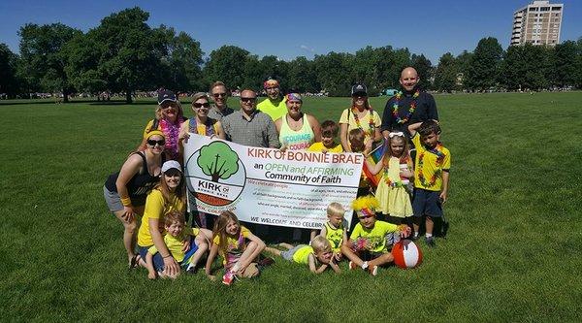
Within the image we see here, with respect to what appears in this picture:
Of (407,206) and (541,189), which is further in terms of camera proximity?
(541,189)

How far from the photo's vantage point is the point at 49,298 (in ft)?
15.8

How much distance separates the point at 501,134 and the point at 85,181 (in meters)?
15.7

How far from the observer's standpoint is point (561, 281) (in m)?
4.93

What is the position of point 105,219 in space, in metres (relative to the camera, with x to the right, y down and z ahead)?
(-3.48, 1.09, 7.71)

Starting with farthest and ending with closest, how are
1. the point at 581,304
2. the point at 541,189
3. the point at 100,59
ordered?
the point at 100,59
the point at 541,189
the point at 581,304

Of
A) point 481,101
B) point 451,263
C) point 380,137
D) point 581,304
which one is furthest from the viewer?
point 481,101

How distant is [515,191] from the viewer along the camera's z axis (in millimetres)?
8883

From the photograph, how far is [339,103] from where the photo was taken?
56.7m

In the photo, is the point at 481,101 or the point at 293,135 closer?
the point at 293,135

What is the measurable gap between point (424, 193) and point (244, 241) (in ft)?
9.08

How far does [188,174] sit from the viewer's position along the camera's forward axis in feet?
20.7

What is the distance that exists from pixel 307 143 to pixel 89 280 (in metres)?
3.54

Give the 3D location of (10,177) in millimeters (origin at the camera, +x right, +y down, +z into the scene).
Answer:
(-7694, 452, 11273)

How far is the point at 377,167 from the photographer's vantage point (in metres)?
6.21

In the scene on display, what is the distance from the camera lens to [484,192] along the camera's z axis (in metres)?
8.99

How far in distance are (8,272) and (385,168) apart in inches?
213

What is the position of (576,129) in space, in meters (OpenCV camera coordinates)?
(11.33, -1.27, 16.31)

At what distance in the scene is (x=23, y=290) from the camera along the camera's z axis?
4988 millimetres

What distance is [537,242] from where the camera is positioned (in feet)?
20.2

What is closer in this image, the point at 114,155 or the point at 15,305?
the point at 15,305

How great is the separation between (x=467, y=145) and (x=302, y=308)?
12691mm

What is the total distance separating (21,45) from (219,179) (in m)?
81.7
